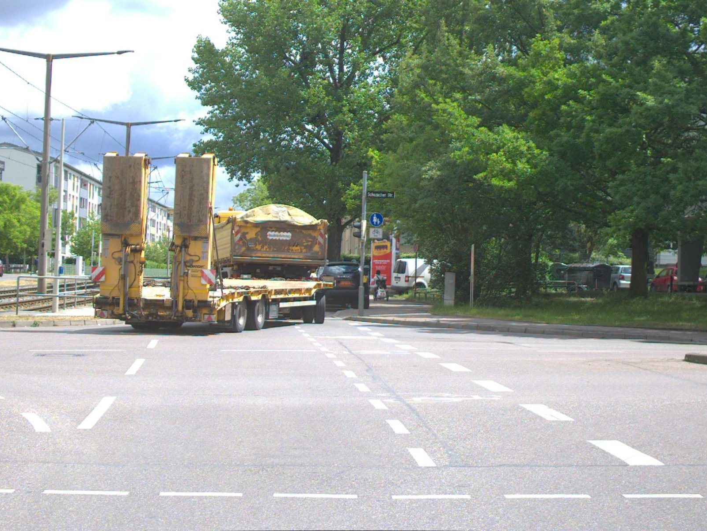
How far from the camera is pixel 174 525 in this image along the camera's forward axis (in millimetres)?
8182

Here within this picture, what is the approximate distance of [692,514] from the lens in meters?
8.82

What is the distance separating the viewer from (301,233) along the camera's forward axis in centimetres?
4014

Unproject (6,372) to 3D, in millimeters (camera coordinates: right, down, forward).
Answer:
(-4246, 1301, 18469)

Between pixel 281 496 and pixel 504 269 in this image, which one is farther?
pixel 504 269

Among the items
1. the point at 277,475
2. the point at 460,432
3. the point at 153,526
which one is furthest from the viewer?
the point at 460,432

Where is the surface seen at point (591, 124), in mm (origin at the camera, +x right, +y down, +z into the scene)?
(6470, -3794, 41180)

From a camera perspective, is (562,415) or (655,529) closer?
(655,529)

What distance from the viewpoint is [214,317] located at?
29.3 metres

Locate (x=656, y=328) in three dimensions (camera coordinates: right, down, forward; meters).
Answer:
(7.20, 1.47, 36.04)

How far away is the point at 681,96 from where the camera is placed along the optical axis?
3375cm

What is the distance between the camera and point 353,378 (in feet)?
61.0

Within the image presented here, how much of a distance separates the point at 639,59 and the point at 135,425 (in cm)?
2611

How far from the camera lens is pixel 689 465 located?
10.9 m

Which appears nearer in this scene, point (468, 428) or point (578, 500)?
point (578, 500)

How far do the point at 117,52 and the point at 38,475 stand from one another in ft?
171

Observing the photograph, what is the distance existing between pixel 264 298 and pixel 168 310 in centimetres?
304

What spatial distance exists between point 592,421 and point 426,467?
11.3 feet

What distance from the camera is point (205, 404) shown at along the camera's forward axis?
48.4ft

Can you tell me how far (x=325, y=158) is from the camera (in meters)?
79.9

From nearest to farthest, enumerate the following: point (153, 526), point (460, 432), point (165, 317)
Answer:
point (153, 526)
point (460, 432)
point (165, 317)

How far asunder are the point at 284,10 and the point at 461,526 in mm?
72824

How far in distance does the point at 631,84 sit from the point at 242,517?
33.7m
